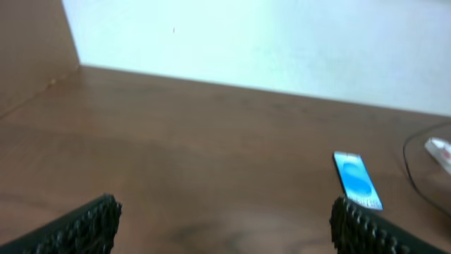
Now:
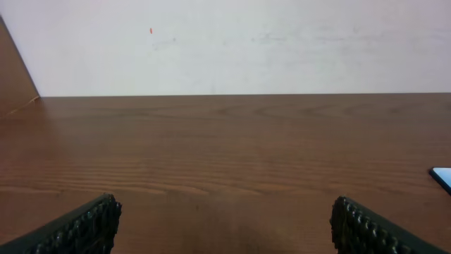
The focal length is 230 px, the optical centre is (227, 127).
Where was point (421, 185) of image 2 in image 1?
[324, 161]
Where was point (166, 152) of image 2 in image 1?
[179, 122]
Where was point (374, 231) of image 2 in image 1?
on the gripper
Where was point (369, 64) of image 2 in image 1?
[327, 77]
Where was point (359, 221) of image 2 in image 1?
on the gripper
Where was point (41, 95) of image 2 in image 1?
[81, 64]
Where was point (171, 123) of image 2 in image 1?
[182, 102]
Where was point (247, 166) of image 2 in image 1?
[228, 138]
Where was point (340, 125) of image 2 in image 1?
[295, 119]
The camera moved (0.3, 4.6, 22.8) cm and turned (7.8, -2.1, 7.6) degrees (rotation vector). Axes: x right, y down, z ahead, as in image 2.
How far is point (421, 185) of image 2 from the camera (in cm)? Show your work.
In image 1: (324, 161)
Lens distortion: small
With the camera's turn undone = (324, 161) rotated by (-7.8, 2.1, -7.6) degrees = (343, 180)
Parallax in x = 343 − 421 = -78 px
Pixels from centre = 343 − 227 = 116 px
Depth = (focal length × move right − pixels from centre × move ahead) / parallax = (230 × 0.3 − 116 × 22.8) / (-78) = (69 − 2644.8) / (-78) = -2575.8 / (-78) = 33.0 cm
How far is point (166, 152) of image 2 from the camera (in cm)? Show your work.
In image 1: (179, 122)
Lens distortion: small
With the camera's turn undone = (179, 122) rotated by (-7.8, 2.1, -7.6) degrees = (189, 159)
Parallax in x = 189 − 166 = 23 px
Pixels from centre = 189 − 227 = -38 px
Depth = (focal length × move right − pixels from centre × move ahead) / parallax = (230 × 0.3 − (-38) × 22.8) / 23 = (69 − (-866.4)) / 23 = 935.4 / 23 = 40.7 cm
